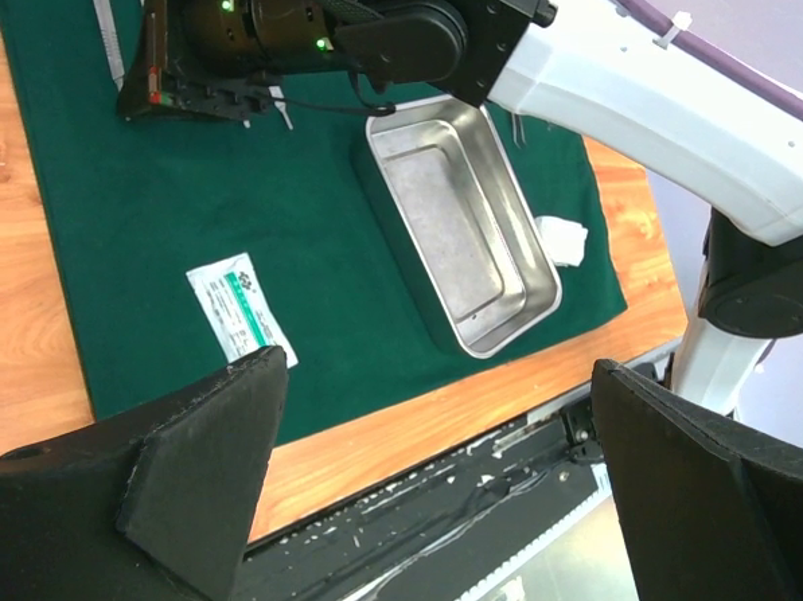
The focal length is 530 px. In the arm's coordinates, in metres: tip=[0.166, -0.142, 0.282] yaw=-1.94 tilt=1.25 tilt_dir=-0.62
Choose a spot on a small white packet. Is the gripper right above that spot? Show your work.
Small white packet: pixel (229, 292)
Spot straight below the gripper: (201, 410)
Error right in the image: about 0.007 m
Error up in the image: about 0.086 m
Image right, in the arm's axes = (cos(yaw), sin(yaw)) = (cos(-1.94), sin(-1.94)) = (-0.361, -0.933)
Image up, in the arm's axes = (-sin(yaw), cos(yaw)) = (0.933, -0.361)
Move = error right * image right + error up * image up = 0.007 * (-0.361, -0.933) + 0.086 * (0.933, -0.361) = (0.078, -0.038) m
Target = tip + move = (0.166, -0.142) + (0.078, -0.038) = (0.244, -0.180) m
Distance to move = sqrt(0.078^2 + (-0.038)^2) = 0.087 m
Lined up (within 0.02 m)? 0.087 >= 0.02, so no
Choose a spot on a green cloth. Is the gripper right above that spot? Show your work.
Green cloth: pixel (151, 202)
Spot straight below the gripper: (201, 410)
Error right in the image: about -0.054 m
Error up in the image: about 0.140 m
Image right, in the arm's axes = (cos(yaw), sin(yaw)) = (cos(-1.94), sin(-1.94)) = (-0.361, -0.933)
Image up, in the arm's axes = (-sin(yaw), cos(yaw)) = (0.933, -0.361)
Move = error right * image right + error up * image up = -0.054 * (-0.361, -0.933) + 0.140 * (0.933, -0.361) = (0.150, 0.000) m
Target = tip + move = (0.166, -0.142) + (0.150, 0.000) = (0.316, -0.142) m
Distance to move = sqrt(0.150^2 + 0.000^2) = 0.150 m
Lined up (within 0.02 m)? 0.150 >= 0.02, so no
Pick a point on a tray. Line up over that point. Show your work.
Tray: pixel (440, 186)
Spot straight below the gripper: (201, 410)
Error right in the image: about 0.197 m
Error up in the image: about 0.238 m
Image right, in the arm's axes = (cos(yaw), sin(yaw)) = (cos(-1.94), sin(-1.94)) = (-0.361, -0.933)
Image up, in the arm's axes = (-sin(yaw), cos(yaw)) = (0.933, -0.361)
Move = error right * image right + error up * image up = 0.197 * (-0.361, -0.933) + 0.238 * (0.933, -0.361) = (0.151, -0.270) m
Target = tip + move = (0.166, -0.142) + (0.151, -0.270) = (0.317, -0.412) m
Distance to move = sqrt(0.151^2 + (-0.270)^2) = 0.309 m
Lined up already (within 0.02 m)? 0.309 >= 0.02, so no
